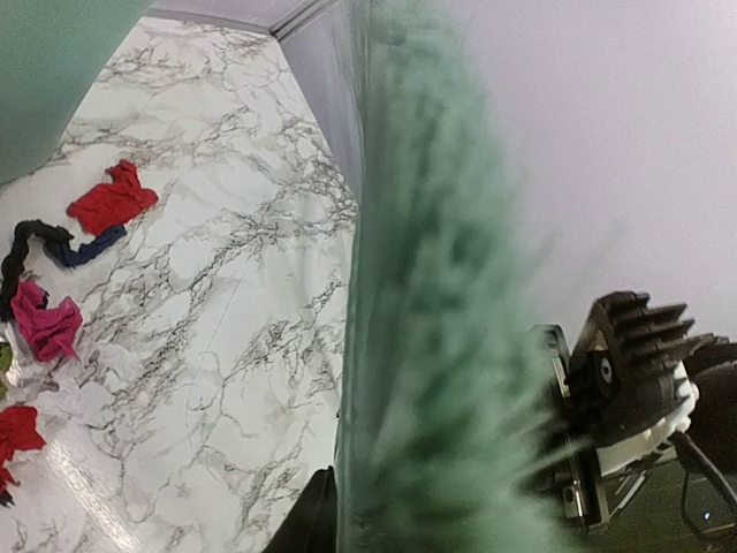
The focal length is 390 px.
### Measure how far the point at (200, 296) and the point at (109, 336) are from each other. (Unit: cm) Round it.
12 cm.

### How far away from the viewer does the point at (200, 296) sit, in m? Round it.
0.39 m.

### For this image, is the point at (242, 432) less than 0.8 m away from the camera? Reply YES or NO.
YES.

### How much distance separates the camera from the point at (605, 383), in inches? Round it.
4 in.

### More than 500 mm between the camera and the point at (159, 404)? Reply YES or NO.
NO.

